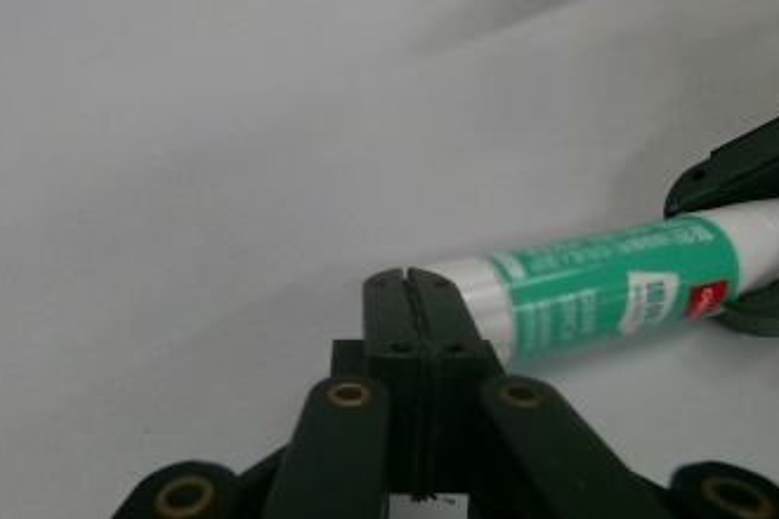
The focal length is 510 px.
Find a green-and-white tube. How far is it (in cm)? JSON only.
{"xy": [558, 296], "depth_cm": 9.2}
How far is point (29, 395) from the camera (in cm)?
11.1
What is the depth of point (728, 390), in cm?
12.8
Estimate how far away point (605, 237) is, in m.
0.117
